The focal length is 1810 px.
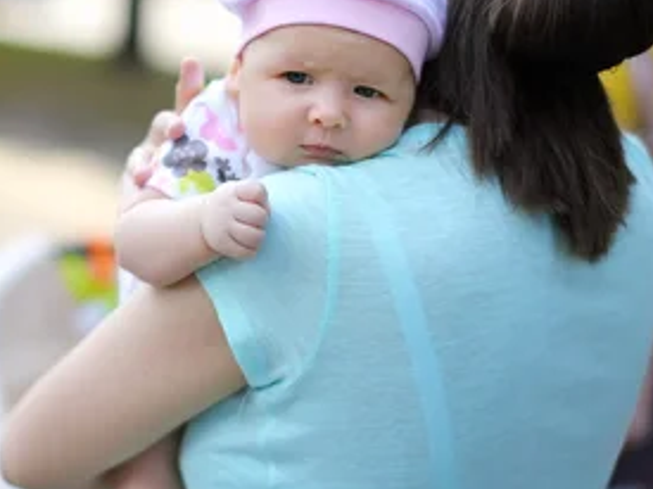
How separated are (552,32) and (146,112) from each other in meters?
15.8

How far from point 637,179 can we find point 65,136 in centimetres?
1400

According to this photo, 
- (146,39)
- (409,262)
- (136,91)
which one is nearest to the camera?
(409,262)

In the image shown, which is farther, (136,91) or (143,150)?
(136,91)

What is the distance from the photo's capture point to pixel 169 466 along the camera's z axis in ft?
6.05

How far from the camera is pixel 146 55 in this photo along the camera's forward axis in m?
22.5

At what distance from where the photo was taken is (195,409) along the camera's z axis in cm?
170

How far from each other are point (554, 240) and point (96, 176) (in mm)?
11748

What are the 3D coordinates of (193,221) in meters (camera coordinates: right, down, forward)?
(-0.12, -0.02, 1.65)

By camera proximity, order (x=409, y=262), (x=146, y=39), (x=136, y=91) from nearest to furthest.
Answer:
(x=409, y=262), (x=136, y=91), (x=146, y=39)

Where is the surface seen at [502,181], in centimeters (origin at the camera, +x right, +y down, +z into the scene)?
(16, -6, 172)

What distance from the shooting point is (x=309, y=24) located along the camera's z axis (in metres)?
1.72

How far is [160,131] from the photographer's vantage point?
1.89 metres

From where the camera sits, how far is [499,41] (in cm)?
176

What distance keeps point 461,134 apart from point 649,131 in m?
1.66

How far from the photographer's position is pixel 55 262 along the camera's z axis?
136 inches

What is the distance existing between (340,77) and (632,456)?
2.01m

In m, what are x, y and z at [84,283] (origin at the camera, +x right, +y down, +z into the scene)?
(-0.47, 0.08, 3.49)

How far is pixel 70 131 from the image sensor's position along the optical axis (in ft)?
52.4

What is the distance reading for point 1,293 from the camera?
336 centimetres

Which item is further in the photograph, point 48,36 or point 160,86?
point 48,36

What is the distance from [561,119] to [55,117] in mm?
15480
